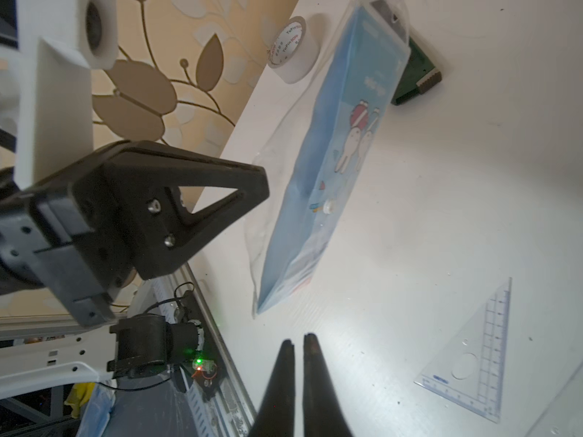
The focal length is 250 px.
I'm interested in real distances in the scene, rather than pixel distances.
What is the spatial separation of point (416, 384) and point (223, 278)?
35.8 cm

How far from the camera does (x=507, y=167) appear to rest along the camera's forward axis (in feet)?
0.789

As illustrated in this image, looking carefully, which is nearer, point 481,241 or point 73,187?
point 73,187

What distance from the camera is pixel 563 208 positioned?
21.0 cm

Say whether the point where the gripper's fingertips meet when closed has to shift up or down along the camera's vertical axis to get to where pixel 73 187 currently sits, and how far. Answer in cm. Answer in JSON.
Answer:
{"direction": "up", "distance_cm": 6.2}

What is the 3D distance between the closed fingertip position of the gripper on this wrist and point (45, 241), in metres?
0.119

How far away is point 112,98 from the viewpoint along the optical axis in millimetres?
489

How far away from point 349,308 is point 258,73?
1.892 ft

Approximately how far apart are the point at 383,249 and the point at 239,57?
1.780ft

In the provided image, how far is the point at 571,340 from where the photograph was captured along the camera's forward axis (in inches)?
7.65

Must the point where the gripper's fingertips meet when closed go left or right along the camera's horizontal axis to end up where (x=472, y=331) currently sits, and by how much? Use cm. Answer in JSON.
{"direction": "right", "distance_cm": 17.1}

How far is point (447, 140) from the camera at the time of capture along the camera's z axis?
280mm

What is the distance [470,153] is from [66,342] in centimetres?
56.9

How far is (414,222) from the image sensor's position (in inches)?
11.20

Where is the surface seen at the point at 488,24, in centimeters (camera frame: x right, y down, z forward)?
(22.8, -20.9, 27.7)

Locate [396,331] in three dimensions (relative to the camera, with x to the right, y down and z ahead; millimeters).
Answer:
(118, 117, 274)

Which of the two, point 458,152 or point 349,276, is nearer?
point 458,152

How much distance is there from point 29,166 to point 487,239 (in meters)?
0.341

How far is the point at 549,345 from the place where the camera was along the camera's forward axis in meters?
0.201

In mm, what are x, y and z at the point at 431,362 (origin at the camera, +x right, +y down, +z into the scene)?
(142, 136, 248)

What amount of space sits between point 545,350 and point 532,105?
0.211m

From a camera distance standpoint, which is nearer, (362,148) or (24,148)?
(24,148)

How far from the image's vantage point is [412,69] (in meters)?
0.303

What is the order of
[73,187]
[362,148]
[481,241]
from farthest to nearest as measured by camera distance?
[481,241]
[362,148]
[73,187]

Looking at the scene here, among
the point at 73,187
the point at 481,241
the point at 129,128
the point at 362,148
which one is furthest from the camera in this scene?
the point at 129,128

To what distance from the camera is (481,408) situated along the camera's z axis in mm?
219

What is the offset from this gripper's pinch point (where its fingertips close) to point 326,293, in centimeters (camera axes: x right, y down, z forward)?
(4.7, 4.7, 24.3)
